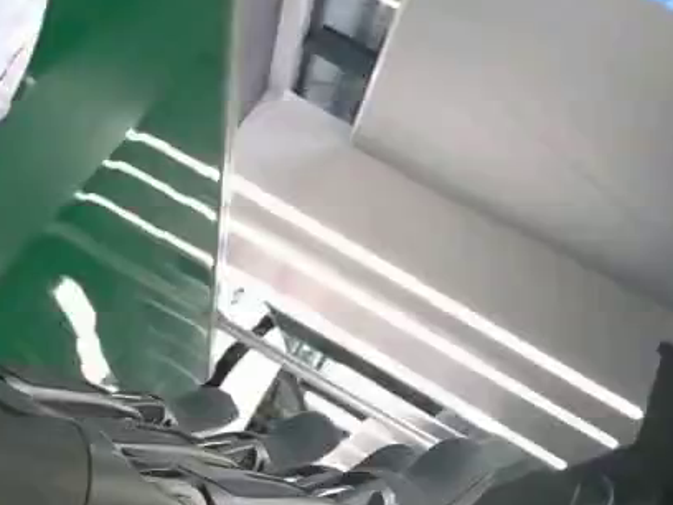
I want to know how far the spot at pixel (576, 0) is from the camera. 116.8 in
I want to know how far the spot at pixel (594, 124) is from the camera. 132.4 in
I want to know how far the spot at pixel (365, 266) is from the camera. 155.5 in
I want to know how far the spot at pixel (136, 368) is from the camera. 62.7 in
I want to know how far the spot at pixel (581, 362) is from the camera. 154.5 in
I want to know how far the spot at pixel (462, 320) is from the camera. 156.0 in
